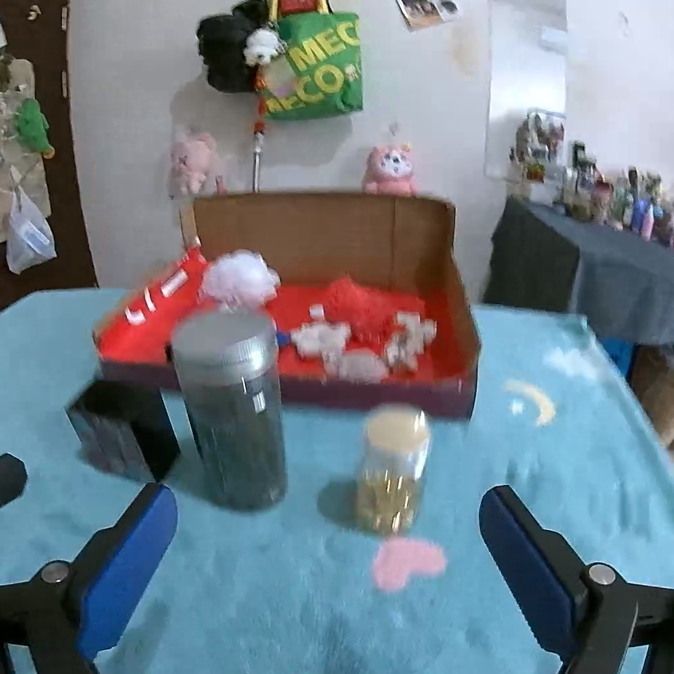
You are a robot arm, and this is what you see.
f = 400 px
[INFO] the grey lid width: 5.4 cm
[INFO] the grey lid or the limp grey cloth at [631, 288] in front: the grey lid
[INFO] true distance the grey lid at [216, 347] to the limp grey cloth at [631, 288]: 93.1 cm
